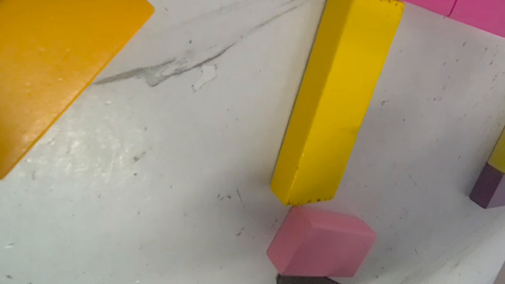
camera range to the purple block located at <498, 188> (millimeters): 304
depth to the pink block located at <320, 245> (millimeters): 206
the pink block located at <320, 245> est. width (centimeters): 3.5
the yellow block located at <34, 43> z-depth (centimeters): 10.1
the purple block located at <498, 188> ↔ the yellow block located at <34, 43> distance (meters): 0.309
